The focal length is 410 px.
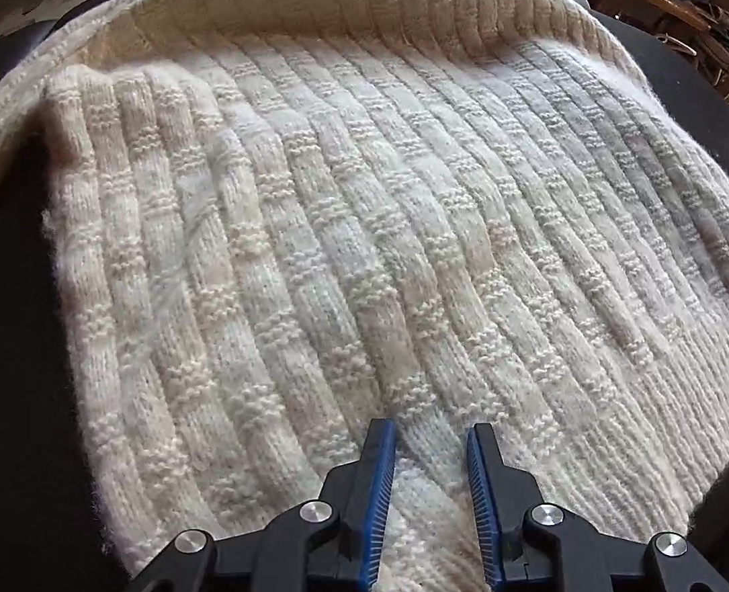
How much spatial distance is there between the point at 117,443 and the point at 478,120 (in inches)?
8.54

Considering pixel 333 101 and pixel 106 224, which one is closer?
pixel 106 224

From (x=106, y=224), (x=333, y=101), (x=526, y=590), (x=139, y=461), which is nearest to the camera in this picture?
(x=526, y=590)

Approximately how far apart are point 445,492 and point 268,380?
0.229 feet

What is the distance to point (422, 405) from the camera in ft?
0.452

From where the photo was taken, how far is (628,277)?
0.562 feet

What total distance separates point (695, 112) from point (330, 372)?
535mm

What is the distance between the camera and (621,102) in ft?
0.677

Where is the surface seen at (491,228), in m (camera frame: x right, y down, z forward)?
(0.053, -0.029, 0.167)

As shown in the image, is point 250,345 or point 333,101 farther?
point 333,101

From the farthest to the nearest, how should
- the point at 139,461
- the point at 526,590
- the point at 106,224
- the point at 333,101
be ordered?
the point at 333,101 > the point at 106,224 > the point at 139,461 > the point at 526,590

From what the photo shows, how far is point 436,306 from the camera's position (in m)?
0.149

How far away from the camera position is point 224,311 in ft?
0.456

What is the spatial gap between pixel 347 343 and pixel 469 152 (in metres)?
0.110

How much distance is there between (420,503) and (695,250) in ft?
0.689

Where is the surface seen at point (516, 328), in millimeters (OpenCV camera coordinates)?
(58, 12, 152)

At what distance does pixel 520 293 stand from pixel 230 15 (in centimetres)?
23.2

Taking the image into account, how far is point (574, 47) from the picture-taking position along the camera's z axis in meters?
0.241

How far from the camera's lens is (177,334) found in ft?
0.437

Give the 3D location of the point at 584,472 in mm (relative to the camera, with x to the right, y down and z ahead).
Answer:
(82, 67, 131)

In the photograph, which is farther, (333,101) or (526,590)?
(333,101)

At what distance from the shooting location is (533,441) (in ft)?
0.442

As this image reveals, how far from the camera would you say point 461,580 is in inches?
4.39
